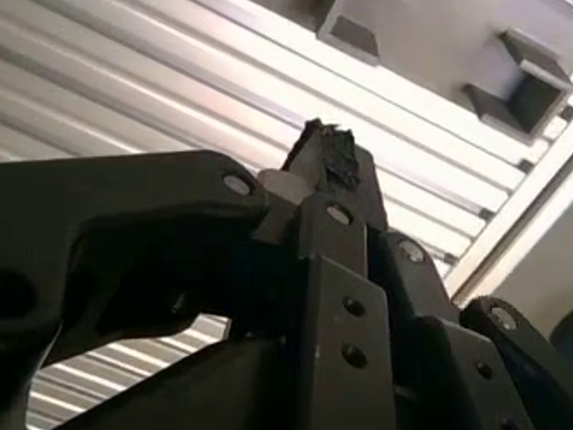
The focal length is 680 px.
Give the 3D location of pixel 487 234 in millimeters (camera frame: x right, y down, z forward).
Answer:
(128, 13, 430)

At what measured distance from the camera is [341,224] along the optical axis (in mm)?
115

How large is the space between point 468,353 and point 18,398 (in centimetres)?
5.6

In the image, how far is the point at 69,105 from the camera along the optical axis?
0.389 m

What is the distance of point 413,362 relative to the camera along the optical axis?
9.7 cm

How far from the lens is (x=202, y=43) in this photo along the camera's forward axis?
36.7cm

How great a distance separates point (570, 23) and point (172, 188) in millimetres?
307

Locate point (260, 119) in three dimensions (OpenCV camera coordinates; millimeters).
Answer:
(-15, -55, 390)

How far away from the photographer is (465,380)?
86 mm

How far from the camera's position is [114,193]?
9.2 centimetres

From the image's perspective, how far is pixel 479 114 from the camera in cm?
33.9

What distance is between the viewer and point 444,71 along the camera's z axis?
1.186ft

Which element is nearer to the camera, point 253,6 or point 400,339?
point 400,339

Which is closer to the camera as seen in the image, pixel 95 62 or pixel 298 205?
pixel 298 205

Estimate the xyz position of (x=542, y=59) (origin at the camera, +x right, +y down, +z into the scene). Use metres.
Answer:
(0.129, -0.078, 0.335)

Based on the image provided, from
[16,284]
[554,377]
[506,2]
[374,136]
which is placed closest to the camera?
[16,284]

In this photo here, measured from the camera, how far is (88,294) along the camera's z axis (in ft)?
0.302

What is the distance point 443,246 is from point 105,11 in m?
0.247

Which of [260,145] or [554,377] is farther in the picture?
[260,145]

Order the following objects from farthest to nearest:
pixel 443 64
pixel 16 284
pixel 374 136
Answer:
pixel 374 136 > pixel 443 64 > pixel 16 284

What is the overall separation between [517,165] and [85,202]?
0.358m

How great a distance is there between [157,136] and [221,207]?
1.010ft

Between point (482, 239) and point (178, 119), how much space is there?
205 millimetres
